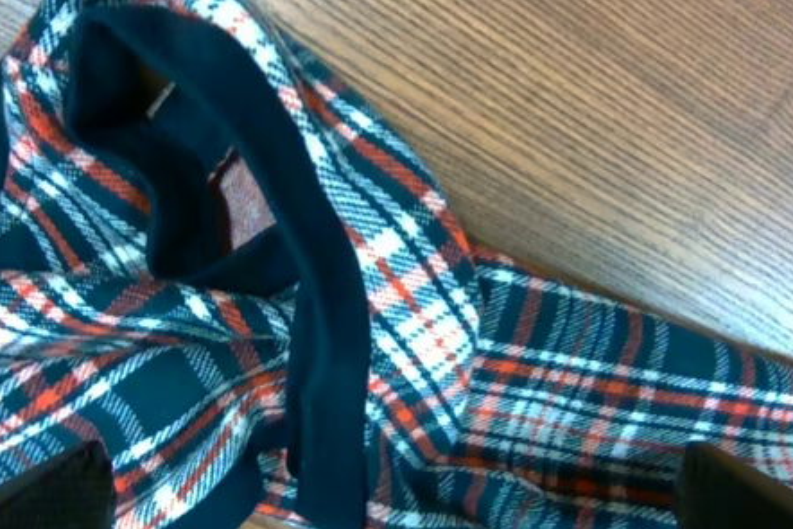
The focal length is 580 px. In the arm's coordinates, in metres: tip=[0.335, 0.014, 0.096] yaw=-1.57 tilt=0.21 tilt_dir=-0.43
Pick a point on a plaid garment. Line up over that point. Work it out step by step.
Plaid garment: at (13, 346)
Spot straight below the gripper: (369, 280)
Error right in the picture ≈ -0.097 m
Error up in the picture ≈ -0.005 m
Picture right, in the arm's axes = (cos(yaw), sin(yaw)) = (cos(-1.57), sin(-1.57)) = (0.001, -1.000)
Picture up, in the arm's axes = (-sin(yaw), cos(yaw)) = (1.000, 0.001)
Move = error right × picture right + error up × picture up = -0.097 × (0.001, -1.000) + (-0.005) × (1.000, 0.001) = (-0.005, 0.097) m
Target = tip + move = (0.335, 0.014) + (-0.005, 0.097) = (0.330, 0.111) m
Length of the move = √((-0.005)² + 0.097²) = 0.097 m
Lined up before moving (within 0.02 m)? 0.097 ≥ 0.02, so no
